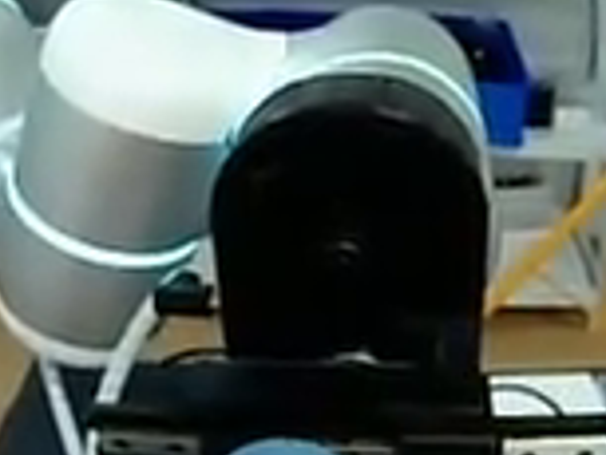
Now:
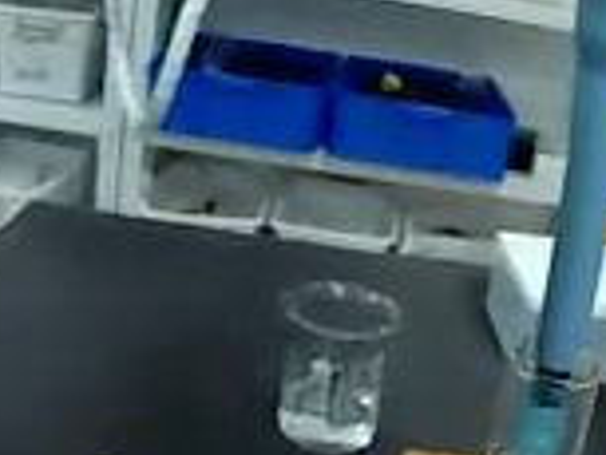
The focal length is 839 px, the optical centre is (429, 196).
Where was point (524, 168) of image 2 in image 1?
[544, 123]
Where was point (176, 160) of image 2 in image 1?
hidden
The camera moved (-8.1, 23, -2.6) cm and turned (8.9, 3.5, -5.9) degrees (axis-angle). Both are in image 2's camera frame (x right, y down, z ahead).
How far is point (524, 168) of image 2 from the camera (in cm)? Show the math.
Match in image 1: (544, 123)
Lens distortion: small
Corrected for the turn = (544, 123) rotated by (-8.9, -3.5, 5.9) degrees = (492, 263)
Disparity in y = 263 - 168 = 95 px
Pixels from centre = 263 - 196 = 67 px
Depth = (focal length · move down - pixels from centre · move ahead) / disparity = (839 · 23 - 67 · (-2.6)) / 95 = (19297 - (-174.2)) / 95 = 19471.2 / 95 = 205.0 cm
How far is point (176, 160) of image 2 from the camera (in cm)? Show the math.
Match in image 1: hidden, so can't triangulate
Depth by eye ≈ 214.7 cm
